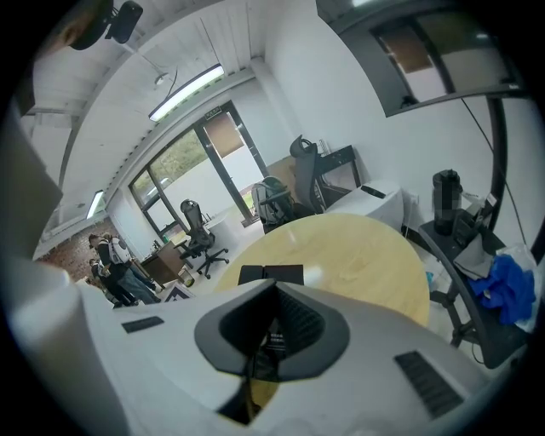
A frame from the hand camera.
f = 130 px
the depth at the spot at pixel (204, 144)? approximately 6.9 ft
Could you estimate how far the spot at pixel (215, 151) is from the camera? approximately 7.2 ft
What's the z-distance of the spot at pixel (243, 149) from the camera? approximately 7.3 ft
